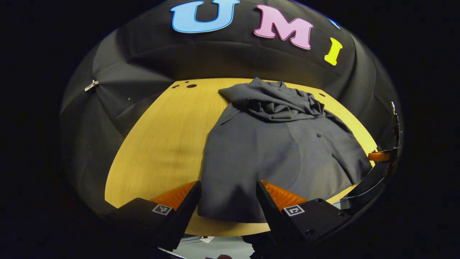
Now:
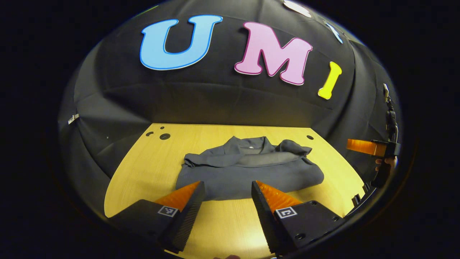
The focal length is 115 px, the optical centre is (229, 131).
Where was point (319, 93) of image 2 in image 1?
[325, 59]
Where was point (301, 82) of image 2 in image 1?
[308, 47]
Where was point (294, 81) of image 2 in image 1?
[302, 45]
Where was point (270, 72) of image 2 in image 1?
[282, 37]
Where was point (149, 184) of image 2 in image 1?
[183, 115]
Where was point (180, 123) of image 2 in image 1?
[205, 78]
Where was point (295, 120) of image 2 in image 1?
[307, 79]
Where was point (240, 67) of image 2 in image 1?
[258, 32]
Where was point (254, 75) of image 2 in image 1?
[270, 38]
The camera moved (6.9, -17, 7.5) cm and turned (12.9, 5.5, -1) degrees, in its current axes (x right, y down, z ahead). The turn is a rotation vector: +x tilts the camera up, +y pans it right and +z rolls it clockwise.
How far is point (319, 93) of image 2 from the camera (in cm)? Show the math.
In image 1: (325, 59)
Lens distortion: too large to triangulate
Depth ≈ 48.9 cm
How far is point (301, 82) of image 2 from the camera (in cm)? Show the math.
In image 1: (308, 47)
Lens distortion: too large to triangulate
Depth ≈ 44.3 cm
